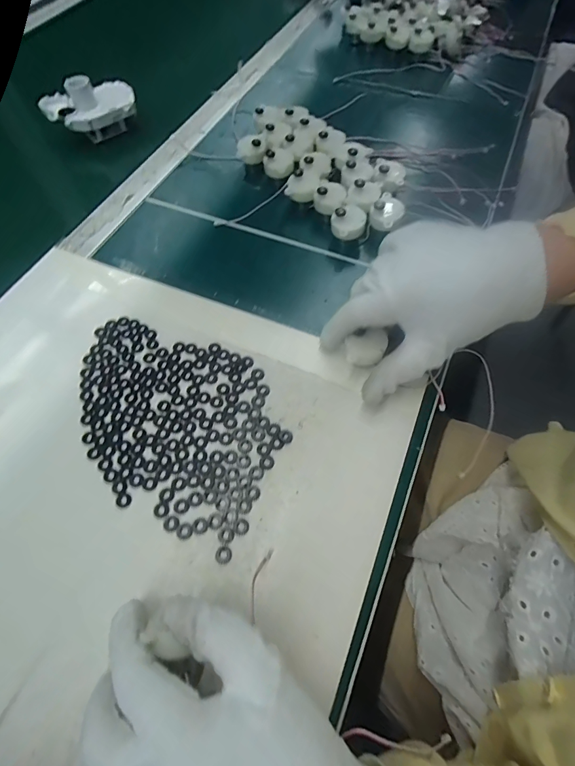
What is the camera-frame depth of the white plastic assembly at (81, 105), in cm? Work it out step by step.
Edges: (37, 106), (136, 106)
Actual size across the view ≈ 12.0 cm
Size in the image = 136 − 37 = 99 px
Focal length ≈ 370 px
Distance from the camera = focal length × actual size / size in the image = 370 × 12.0 / 99 = 44.8 cm
